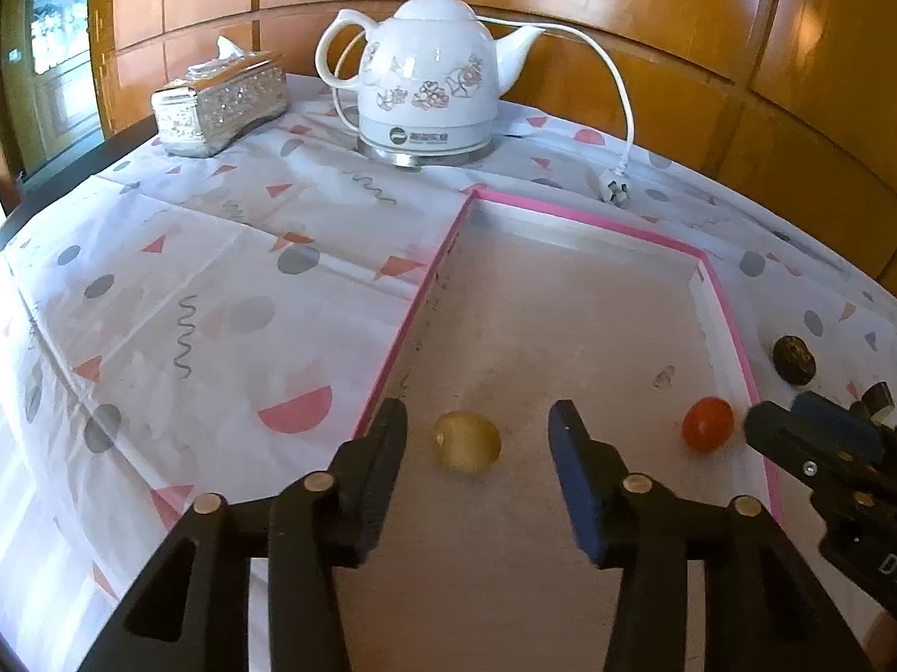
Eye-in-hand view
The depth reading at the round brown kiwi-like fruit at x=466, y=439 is 146 millimetres.
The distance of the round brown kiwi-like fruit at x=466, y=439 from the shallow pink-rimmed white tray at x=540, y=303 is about 112 millimetres.
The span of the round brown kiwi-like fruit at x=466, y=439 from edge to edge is 26 millimetres.
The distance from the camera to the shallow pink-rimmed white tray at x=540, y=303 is 234 millimetres.
